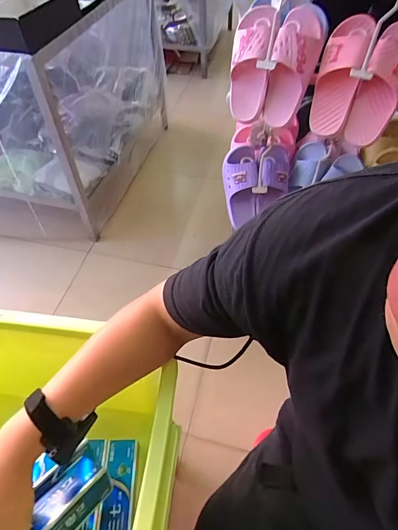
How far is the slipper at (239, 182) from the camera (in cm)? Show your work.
Edge pixels: (237, 146), (237, 230)
Actual size parallel to the image plane ≈ 22.8 cm
Size in pixels = 230 - 146 = 84 px
Focal length ≈ 370 px
Distance = focal length × actual size / size in pixels = 370 × 22.8 / 84 = 100.4 cm
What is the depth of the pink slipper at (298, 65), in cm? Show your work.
Edge pixels: (313, 4), (270, 127)
Actual size parallel to the image plane ≈ 26.9 cm
Size in pixels = √((313 - 270)² + (127 - 4)²) = 130 px
Distance = focal length × actual size / size in pixels = 370 × 26.9 / 130 = 76.6 cm
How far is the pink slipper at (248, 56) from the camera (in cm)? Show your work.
Edge pixels: (256, 6), (243, 123)
Actual size parallel to the image plane ≈ 25.8 cm
Size in pixels = √((256 - 243)² + (123 - 6)²) = 118 px
Distance = focal length × actual size / size in pixels = 370 × 25.8 / 118 = 80.9 cm
